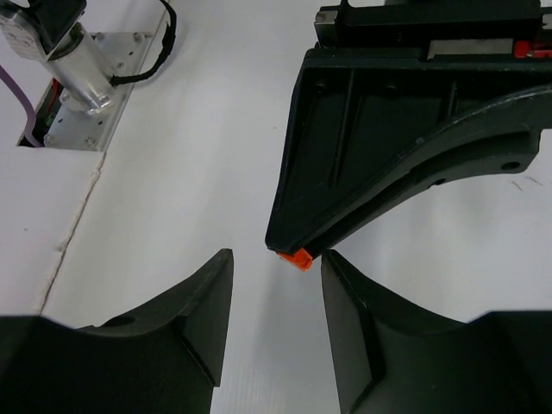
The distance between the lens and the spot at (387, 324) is 71 mm.
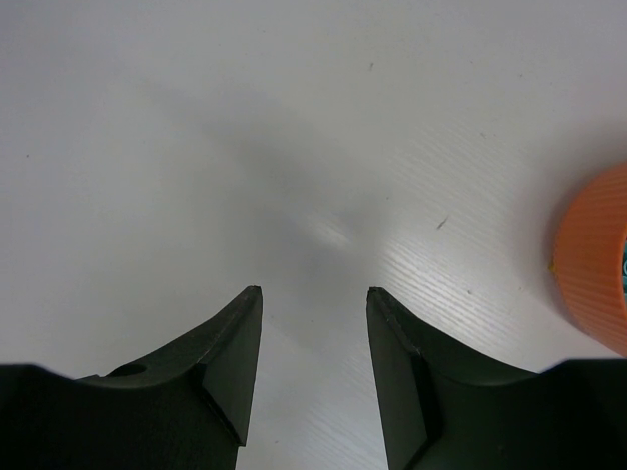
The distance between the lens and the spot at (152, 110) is 323 mm.
